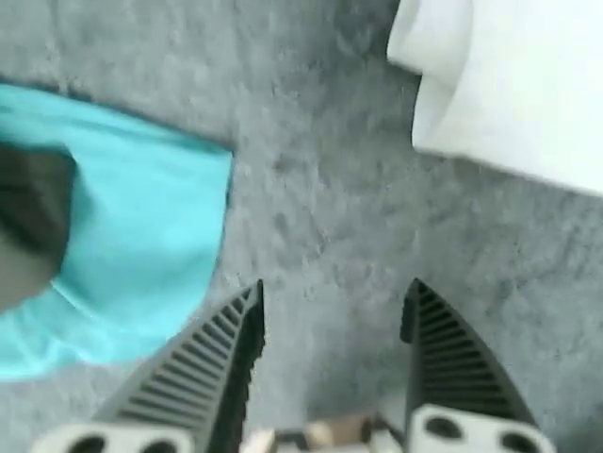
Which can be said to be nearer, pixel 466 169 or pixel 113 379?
pixel 466 169

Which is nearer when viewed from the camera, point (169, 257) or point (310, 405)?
point (169, 257)

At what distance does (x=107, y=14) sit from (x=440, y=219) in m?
0.172

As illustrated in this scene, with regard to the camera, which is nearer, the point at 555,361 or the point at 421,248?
the point at 421,248

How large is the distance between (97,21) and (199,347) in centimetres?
14.9

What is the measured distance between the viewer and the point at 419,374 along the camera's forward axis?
0.293ft

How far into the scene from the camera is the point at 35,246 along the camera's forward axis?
167 mm

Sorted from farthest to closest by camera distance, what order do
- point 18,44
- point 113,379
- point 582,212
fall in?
1. point 113,379
2. point 582,212
3. point 18,44

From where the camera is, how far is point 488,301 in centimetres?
22.4

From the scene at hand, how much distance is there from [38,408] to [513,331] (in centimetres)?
26.7

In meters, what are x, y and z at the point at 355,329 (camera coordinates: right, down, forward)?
(0.030, 0.054, 0.227)

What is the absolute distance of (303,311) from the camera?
0.222 meters

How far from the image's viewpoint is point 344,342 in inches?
9.02

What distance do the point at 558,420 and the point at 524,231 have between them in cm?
12.7

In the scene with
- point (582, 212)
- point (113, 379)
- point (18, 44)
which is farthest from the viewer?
point (113, 379)

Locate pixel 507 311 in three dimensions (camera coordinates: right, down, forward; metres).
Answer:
(0.110, 0.044, 0.226)

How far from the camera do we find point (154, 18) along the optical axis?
0.573 feet

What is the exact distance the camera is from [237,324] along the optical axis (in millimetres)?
106

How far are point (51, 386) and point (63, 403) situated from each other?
0.013 meters

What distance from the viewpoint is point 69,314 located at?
0.194 m

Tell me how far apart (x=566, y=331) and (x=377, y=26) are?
188 millimetres

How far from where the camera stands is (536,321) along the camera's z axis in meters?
0.229

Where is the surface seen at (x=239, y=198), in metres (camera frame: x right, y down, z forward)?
(-0.029, -0.014, 0.202)
